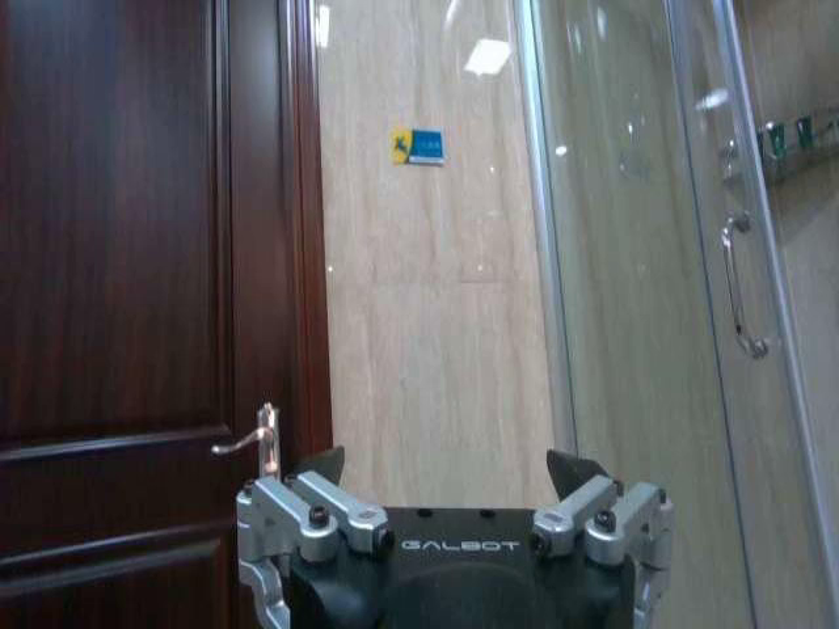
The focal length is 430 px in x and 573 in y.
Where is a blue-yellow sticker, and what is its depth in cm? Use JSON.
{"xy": [412, 144], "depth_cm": 93.1}
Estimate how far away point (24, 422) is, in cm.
75.8
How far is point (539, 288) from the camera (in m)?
0.970
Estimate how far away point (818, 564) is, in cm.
52.6
